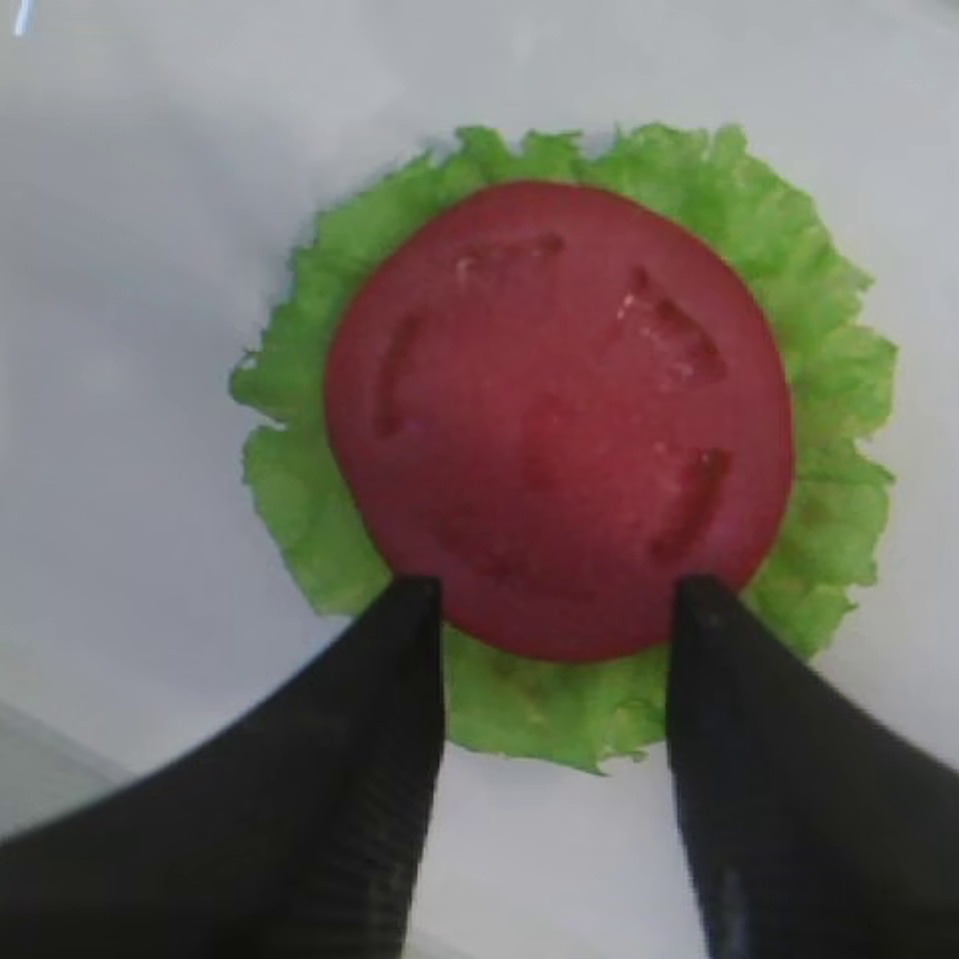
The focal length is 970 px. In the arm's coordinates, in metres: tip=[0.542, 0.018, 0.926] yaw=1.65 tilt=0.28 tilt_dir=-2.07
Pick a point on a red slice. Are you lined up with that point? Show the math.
Red slice: pixel (560, 424)
Going straight down, the gripper lands at: (625, 573)
Error right in the image ≈ -0.011 m
Error up in the image ≈ 0.026 m
Image right, in the arm's axes = (cos(yaw), sin(yaw)) = (cos(1.65), sin(1.65)) = (-0.079, 0.997)
Image up, in the arm's axes = (-sin(yaw), cos(yaw)) = (-0.997, -0.079)
Move = error right × image right + error up × image up = -0.011 × (-0.079, 0.997) + 0.026 × (-0.997, -0.079) = (-0.025, -0.013) m
Target = tip + move = (0.542, 0.018) + (-0.025, -0.013) = (0.517, 0.005) m
Distance to move = √((-0.025)² + (-0.013)²) = 0.028 m
Lined up (within 0.02 m)? 0.028 ≥ 0.02, so no
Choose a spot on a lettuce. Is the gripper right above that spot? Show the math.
Lettuce: pixel (578, 718)
Going straight down, the gripper lands at: (625, 573)
Error right in the image ≈ -0.009 m
Error up in the image ≈ -0.031 m
Image right, in the arm's axes = (cos(yaw), sin(yaw)) = (cos(1.65), sin(1.65)) = (-0.079, 0.997)
Image up, in the arm's axes = (-sin(yaw), cos(yaw)) = (-0.997, -0.079)
Move = error right × image right + error up × image up = -0.009 × (-0.079, 0.997) + (-0.031) × (-0.997, -0.079) = (0.032, -0.007) m
Target = tip + move = (0.542, 0.018) + (0.032, -0.007) = (0.574, 0.011) m
Distance to move = √(0.032² + (-0.007)²) = 0.033 m
Lined up (within 0.02 m)? 0.033 ≥ 0.02, so no
